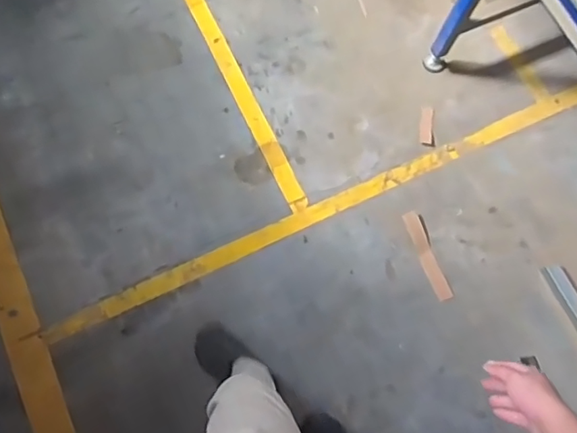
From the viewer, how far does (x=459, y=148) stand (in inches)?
64.37

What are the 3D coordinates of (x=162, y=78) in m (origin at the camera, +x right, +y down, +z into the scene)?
(-0.405, -0.444, 1.660)

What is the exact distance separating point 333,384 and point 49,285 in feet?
2.786

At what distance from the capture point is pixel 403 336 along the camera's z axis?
1.485 metres

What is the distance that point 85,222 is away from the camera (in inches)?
61.90

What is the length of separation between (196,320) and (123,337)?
20.4 centimetres

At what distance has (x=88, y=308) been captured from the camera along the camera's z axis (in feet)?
4.839

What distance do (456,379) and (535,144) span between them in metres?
0.741

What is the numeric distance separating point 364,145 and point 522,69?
1.838ft

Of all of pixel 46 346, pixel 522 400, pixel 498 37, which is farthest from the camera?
pixel 498 37

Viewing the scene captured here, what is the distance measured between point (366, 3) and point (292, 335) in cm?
111.9

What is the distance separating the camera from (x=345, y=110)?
5.482 ft

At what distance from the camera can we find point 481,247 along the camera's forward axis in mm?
1569

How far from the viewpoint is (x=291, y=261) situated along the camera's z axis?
4.970 feet

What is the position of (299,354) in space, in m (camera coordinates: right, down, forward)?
(0.029, 0.382, 1.469)

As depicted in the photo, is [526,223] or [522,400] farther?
[526,223]

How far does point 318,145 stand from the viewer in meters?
1.632

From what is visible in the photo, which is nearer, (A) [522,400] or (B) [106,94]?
(A) [522,400]

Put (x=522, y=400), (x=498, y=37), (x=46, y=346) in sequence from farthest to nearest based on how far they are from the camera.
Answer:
1. (x=498, y=37)
2. (x=46, y=346)
3. (x=522, y=400)

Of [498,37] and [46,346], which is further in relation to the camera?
[498,37]

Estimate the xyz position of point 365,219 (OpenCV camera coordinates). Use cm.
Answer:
(22.4, 0.9, 153.6)

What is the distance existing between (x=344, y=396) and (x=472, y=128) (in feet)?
2.927

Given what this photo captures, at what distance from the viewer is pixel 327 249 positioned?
151.6cm
